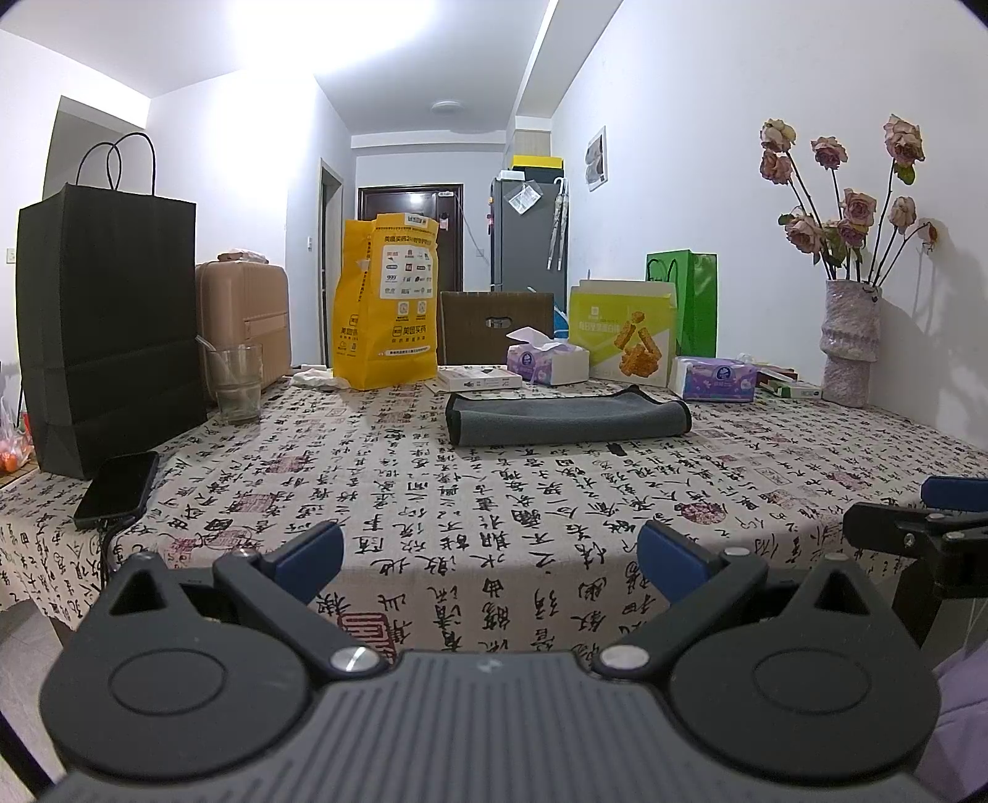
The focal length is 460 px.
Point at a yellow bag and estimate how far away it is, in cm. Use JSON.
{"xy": [386, 291], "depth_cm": 73.9}
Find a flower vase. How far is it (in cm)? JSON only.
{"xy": [852, 327], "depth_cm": 63.7}
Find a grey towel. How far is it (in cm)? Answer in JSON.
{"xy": [629, 414], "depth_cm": 52.4}
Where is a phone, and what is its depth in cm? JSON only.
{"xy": [118, 491], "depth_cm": 31.8}
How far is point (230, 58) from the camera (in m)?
2.088
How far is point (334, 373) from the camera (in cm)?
81.8
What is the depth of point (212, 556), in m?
0.265
